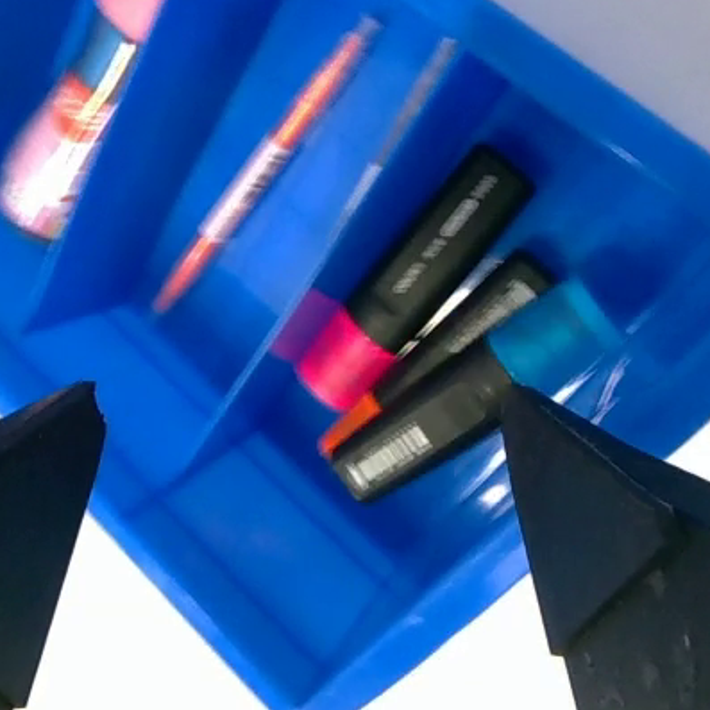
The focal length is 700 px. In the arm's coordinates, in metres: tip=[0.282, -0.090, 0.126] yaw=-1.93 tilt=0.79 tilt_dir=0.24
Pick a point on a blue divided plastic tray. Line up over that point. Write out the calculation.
Blue divided plastic tray: pixel (321, 592)
Where the gripper would land: (456, 308)
Gap right in the picture ≈ -0.037 m
Gap up in the picture ≈ -0.104 m
Picture right, in the arm's axes = (cos(yaw), sin(yaw)) = (cos(-1.93), sin(-1.93)) = (-0.352, -0.936)
Picture up, in the arm's axes = (-sin(yaw), cos(yaw)) = (0.936, -0.352)
Move = gap right * picture right + gap up * picture up = -0.037 * (-0.352, -0.936) + (-0.104) * (0.936, -0.352) = (-0.084, 0.071) m
Target = tip + move = (0.282, -0.090) + (-0.084, 0.071) = (0.198, -0.019) m
Length of the move = sqrt((-0.084)^2 + 0.071^2) = 0.110 m
Already lined up (within 0.02 m)? 0.110 >= 0.02, so no
